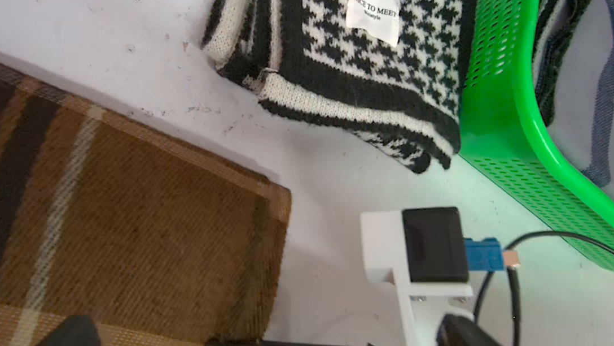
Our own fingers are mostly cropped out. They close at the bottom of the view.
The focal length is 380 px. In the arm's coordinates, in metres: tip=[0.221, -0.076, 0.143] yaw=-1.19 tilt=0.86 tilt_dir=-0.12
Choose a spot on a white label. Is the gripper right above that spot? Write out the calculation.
White label: at (371, 0)
Going straight down, the gripper lands at: (153, 285)
Gap right in the picture ≈ 0.137 m
Gap up in the picture ≈ 0.177 m
Picture right, in the arm's axes = (cos(yaw), sin(yaw)) = (cos(-1.19), sin(-1.19)) = (0.372, -0.928)
Picture up, in the arm's axes = (-sin(yaw), cos(yaw)) = (0.928, 0.372)
Move = gap right · picture right + gap up · picture up = 0.137 · (0.372, -0.928) + 0.177 · (0.928, 0.372) = (0.215, -0.061) m
Target = tip + move = (0.221, -0.076) + (0.215, -0.061) = (0.436, -0.137) m
Distance to move = √(0.215² + (-0.061)²) = 0.223 m
Lined up (within 0.02 m)? 0.223 ≥ 0.02, so no
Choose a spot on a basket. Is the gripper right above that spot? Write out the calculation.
Basket: at (509, 149)
Going straight down, the gripper lands at: (153, 285)
Gap right in the picture ≈ 0.255 m
Gap up in the picture ≈ 0.081 m
Picture right, in the arm's axes = (cos(yaw), sin(yaw)) = (cos(-1.19), sin(-1.19)) = (0.372, -0.928)
Picture up, in the arm's axes = (-sin(yaw), cos(yaw)) = (0.928, 0.372)
Move = gap right · picture right + gap up · picture up = 0.255 · (0.372, -0.928) + 0.081 · (0.928, 0.372) = (0.170, -0.207) m
Target = tip + move = (0.221, -0.076) + (0.170, -0.207) = (0.391, -0.283) m
Distance to move = √(0.170² + (-0.207)²) = 0.268 m
Lined up (within 0.02 m)? 0.268 ≥ 0.02, so no
